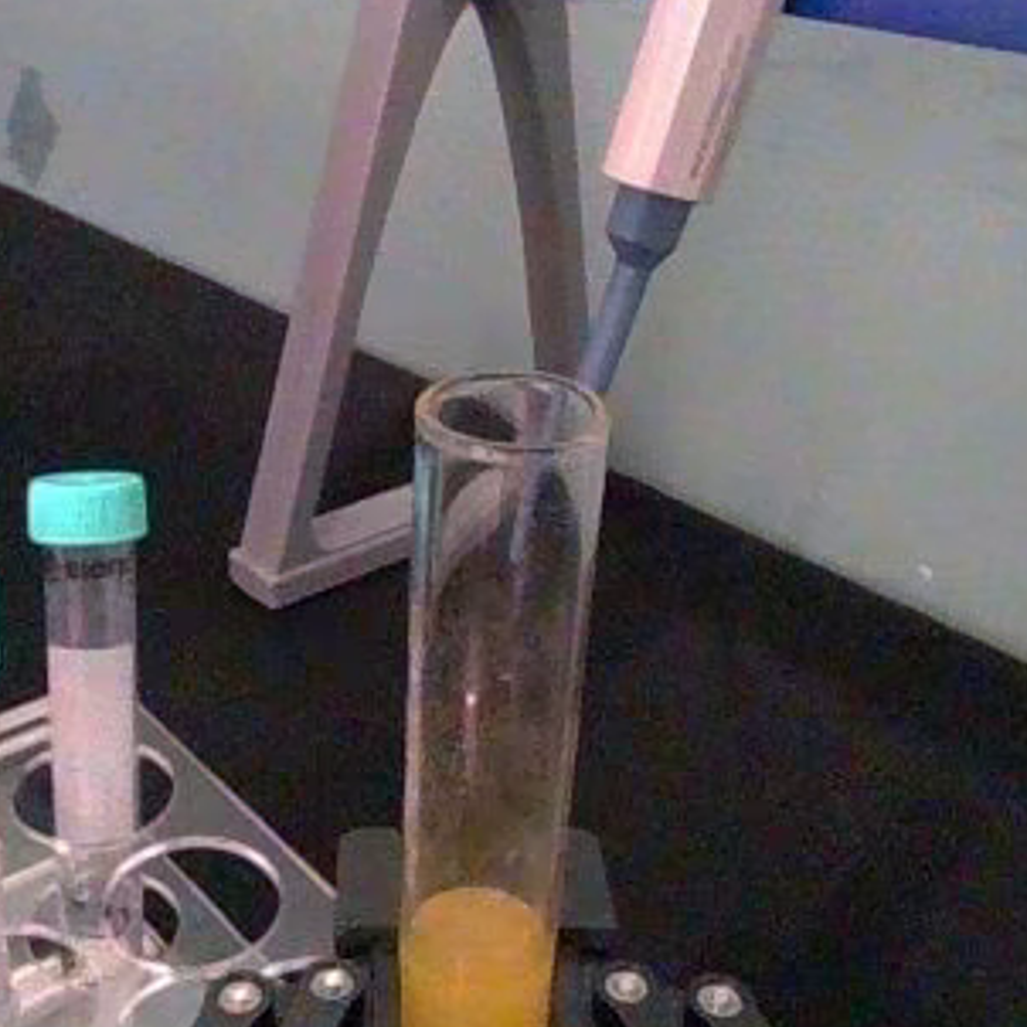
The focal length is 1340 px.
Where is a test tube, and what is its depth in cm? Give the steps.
Pixel: (477, 545)
Edges: (409, 754), (573, 759)
Size in pixels = sqrt((573 - 409)^2 + (759 - 754)^2) = 164 px
Real size ≈ 1.5 cm
Distance = focal length * real size / size in pixels = 1340 * 1.5 / 164 = 12.3 cm
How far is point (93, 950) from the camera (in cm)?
23.6
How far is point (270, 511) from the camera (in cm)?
44.2
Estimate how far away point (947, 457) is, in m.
0.445
